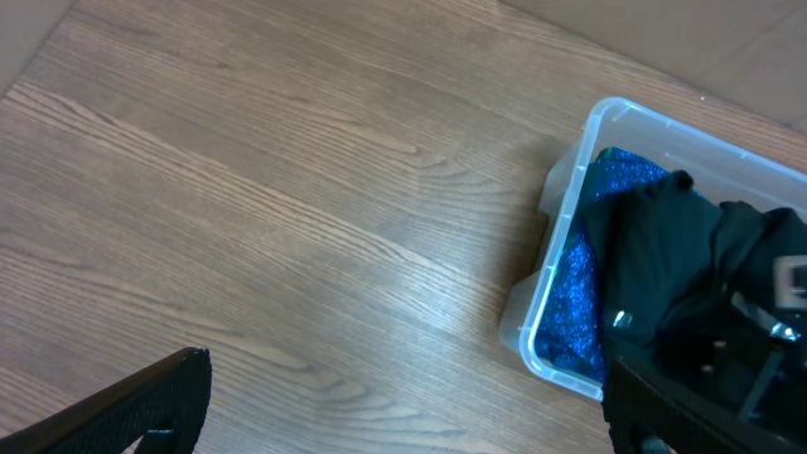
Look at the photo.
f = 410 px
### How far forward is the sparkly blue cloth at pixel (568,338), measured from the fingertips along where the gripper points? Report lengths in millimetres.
210 millimetres

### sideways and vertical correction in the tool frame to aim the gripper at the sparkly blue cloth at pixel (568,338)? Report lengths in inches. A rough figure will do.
right 6 inches / down 7 inches

